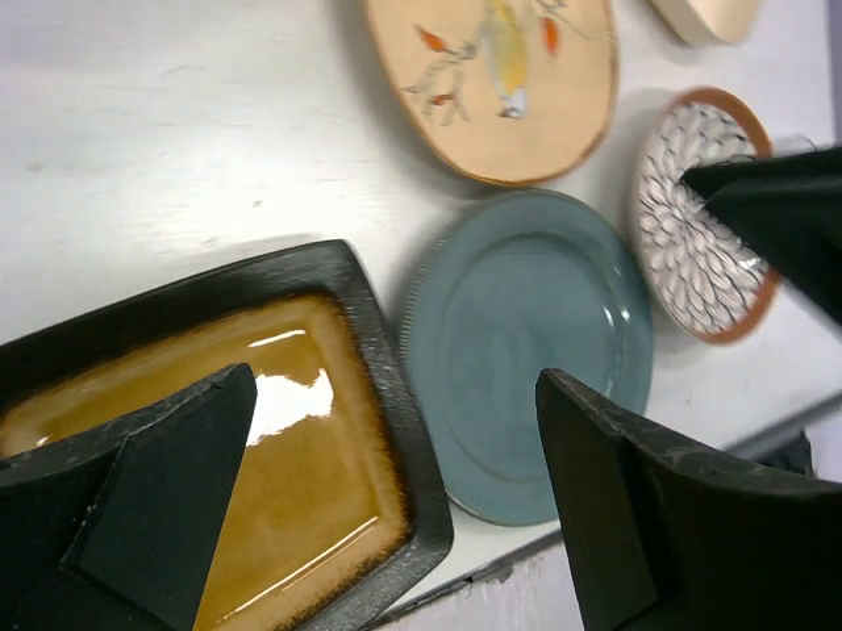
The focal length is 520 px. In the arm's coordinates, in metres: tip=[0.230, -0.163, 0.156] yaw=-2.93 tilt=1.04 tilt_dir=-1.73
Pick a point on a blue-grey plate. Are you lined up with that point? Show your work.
Blue-grey plate: at (533, 288)
Spot straight below the gripper: (265, 363)
Gap right in the image ≈ 0.178 m
Gap up in the image ≈ 0.049 m
Image right, in the arm's axes = (cos(yaw), sin(yaw)) = (cos(-2.93), sin(-2.93)) = (-0.978, -0.210)
Image up, in the arm's axes = (-sin(yaw), cos(yaw)) = (0.210, -0.978)
Move = gap right * image right + gap up * image up = 0.178 * (-0.978, -0.210) + 0.049 * (0.210, -0.978) = (-0.164, -0.085) m
New position = tip + move = (0.230, -0.163) + (-0.164, -0.085) = (0.066, -0.248) m
Distance to move = sqrt((-0.164)^2 + (-0.085)^2) = 0.185 m
Lined up (within 0.02 m)? 0.185 >= 0.02, so no
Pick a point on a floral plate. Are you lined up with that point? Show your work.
Floral plate: at (712, 283)
Spot straight below the gripper: (265, 363)
Gap right in the image ≈ 0.385 m
Gap up in the image ≈ 0.066 m
Image right, in the arm's axes = (cos(yaw), sin(yaw)) = (cos(-2.93), sin(-2.93)) = (-0.978, -0.210)
Image up, in the arm's axes = (-sin(yaw), cos(yaw)) = (0.210, -0.978)
Move = gap right * image right + gap up * image up = 0.385 * (-0.978, -0.210) + 0.066 * (0.210, -0.978) = (-0.363, -0.145) m
New position = tip + move = (0.230, -0.163) + (-0.363, -0.145) = (-0.133, -0.308) m
Distance to move = sqrt((-0.363)^2 + (-0.145)^2) = 0.391 m
Lined up (within 0.02 m)? 0.391 >= 0.02, so no
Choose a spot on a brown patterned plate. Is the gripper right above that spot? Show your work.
Brown patterned plate: at (504, 84)
Spot straight below the gripper: (265, 363)
Gap right in the image ≈ 0.148 m
Gap up in the image ≈ 0.180 m
Image right, in the arm's axes = (cos(yaw), sin(yaw)) = (cos(-2.93), sin(-2.93)) = (-0.978, -0.210)
Image up, in the arm's axes = (-sin(yaw), cos(yaw)) = (0.210, -0.978)
Move = gap right * image right + gap up * image up = 0.148 * (-0.978, -0.210) + 0.180 * (0.210, -0.978) = (-0.107, -0.207) m
New position = tip + move = (0.230, -0.163) + (-0.107, -0.207) = (0.123, -0.370) m
Distance to move = sqrt((-0.107)^2 + (-0.207)^2) = 0.233 m
Lined up (within 0.02 m)? 0.233 >= 0.02, so no
